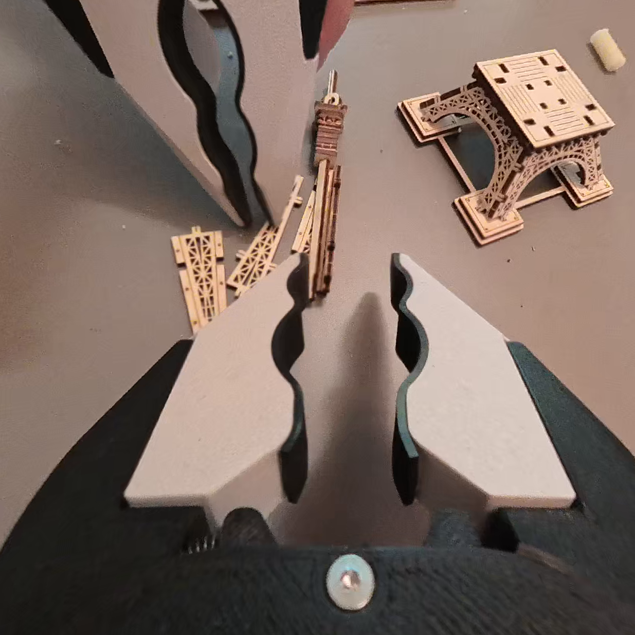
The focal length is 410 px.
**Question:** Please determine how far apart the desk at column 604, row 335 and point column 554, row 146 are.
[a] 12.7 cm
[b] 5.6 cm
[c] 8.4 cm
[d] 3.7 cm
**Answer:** c

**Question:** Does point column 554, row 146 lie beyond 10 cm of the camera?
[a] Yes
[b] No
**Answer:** a

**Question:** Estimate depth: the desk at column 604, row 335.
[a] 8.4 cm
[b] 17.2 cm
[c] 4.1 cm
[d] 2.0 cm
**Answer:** b

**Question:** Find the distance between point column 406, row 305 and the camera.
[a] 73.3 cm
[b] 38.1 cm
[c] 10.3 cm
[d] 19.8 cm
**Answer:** c

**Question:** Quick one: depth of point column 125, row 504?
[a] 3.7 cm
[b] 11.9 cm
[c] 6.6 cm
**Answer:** c

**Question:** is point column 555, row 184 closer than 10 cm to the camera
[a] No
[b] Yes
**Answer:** a

